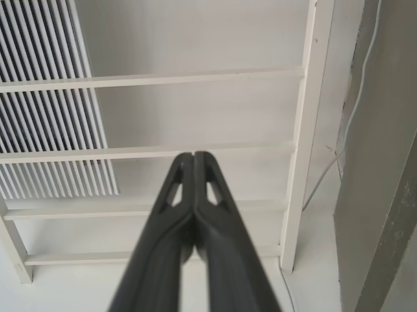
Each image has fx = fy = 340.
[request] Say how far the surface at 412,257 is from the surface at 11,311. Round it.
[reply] 116 centimetres
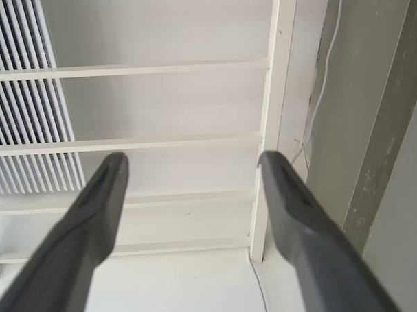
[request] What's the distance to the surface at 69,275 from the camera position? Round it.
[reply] 7 centimetres
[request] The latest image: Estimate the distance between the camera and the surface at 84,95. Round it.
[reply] 98 centimetres
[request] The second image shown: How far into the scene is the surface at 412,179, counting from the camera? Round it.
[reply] 70 centimetres
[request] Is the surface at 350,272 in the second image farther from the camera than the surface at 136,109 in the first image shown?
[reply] no
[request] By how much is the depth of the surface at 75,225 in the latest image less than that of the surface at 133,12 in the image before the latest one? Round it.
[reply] 79 centimetres
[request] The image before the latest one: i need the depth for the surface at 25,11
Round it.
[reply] 72 centimetres
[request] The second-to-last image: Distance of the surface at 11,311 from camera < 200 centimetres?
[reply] yes
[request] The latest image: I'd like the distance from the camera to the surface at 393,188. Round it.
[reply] 76 centimetres
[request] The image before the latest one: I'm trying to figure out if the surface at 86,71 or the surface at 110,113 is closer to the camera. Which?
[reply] the surface at 86,71
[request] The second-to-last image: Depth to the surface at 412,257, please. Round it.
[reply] 83 centimetres
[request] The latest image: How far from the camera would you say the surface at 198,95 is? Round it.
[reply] 102 centimetres
